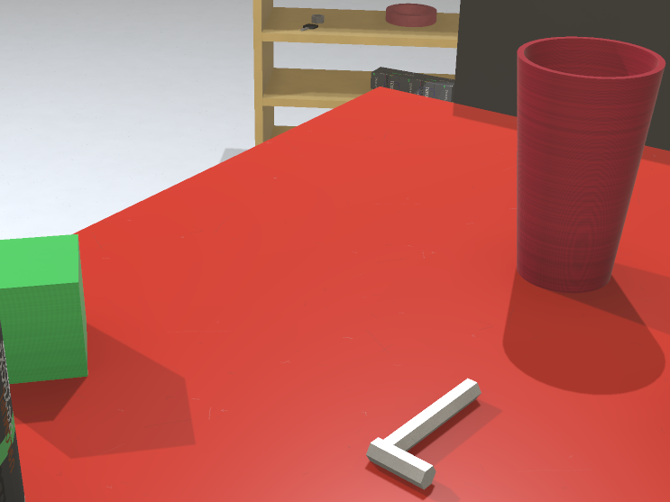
- camera to the cube near <38, 305> distance pls
[cm] Tell me briefly.
- Around 43.6 cm.
- camera to the cup near <578, 154> distance pls
[cm] Tell me briefly.
- Around 49.0 cm.
- camera to the hex key near <416, 432> distance pls
[cm] Tell me briefly.
- Around 41.4 cm.
- camera to the spot at <9, 364> distance pls
[cm] Tell me briefly.
- Around 44.5 cm.
- camera to the spot at <8, 501> distance pls
[cm] Tell me briefly.
- Around 34.2 cm.
- camera to the spot at <371, 268> distance pls
[cm] Tell me briefly.
- Around 54.8 cm.
- What's the z-distance of the spot at <630, 173> from the camera in cm? Tell me briefly.
- Roughly 50.3 cm from the viewpoint.
